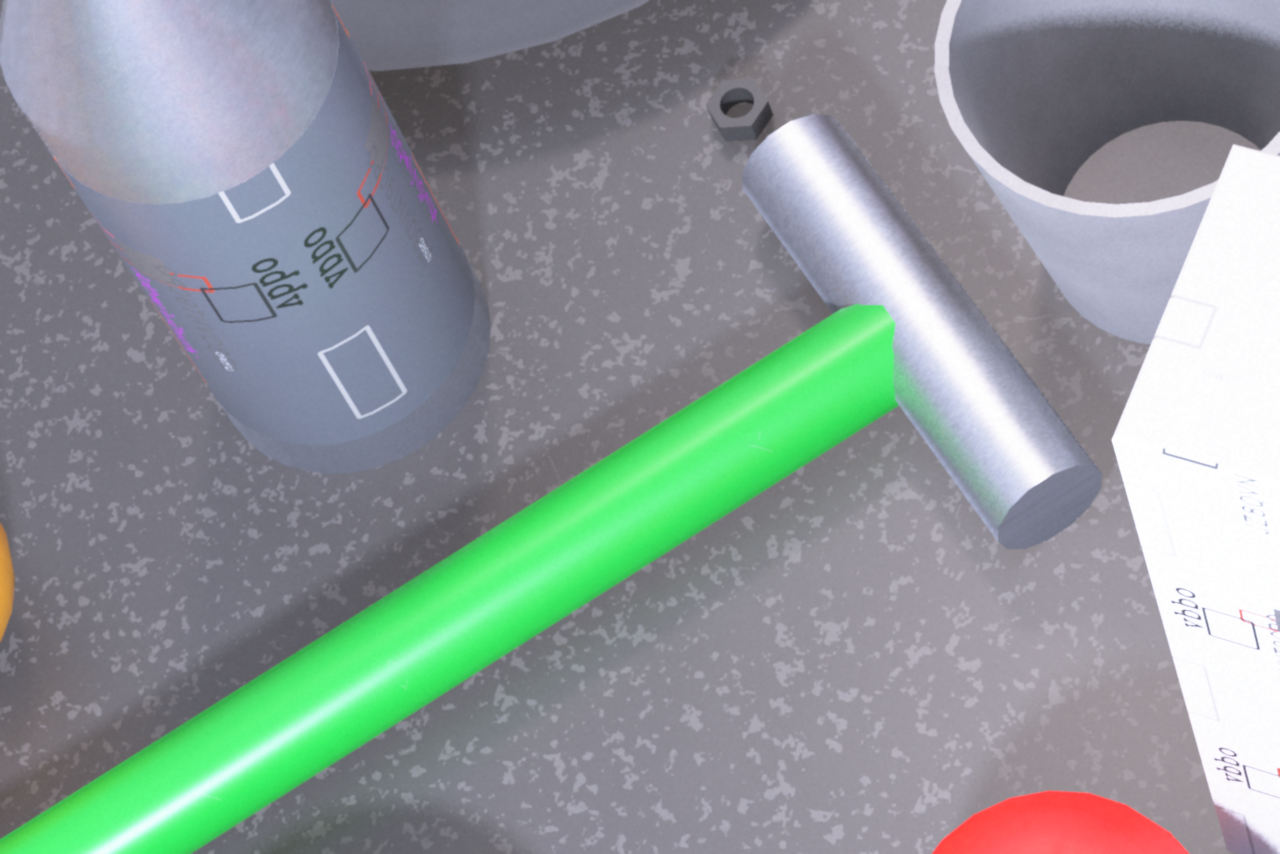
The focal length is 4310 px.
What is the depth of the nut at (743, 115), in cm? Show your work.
True size ≈ 1.6 cm
Edges: (722, 81), (757, 138)
Apparent size = √((757 - 722)² + (138 - 81)²) = 67 px
Distance = focal length · true size / apparent size = 4310 · 1.6 / 67 = 102.9 cm
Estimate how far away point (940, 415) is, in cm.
93.5
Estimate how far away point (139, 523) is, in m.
0.995
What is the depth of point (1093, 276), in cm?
92.3
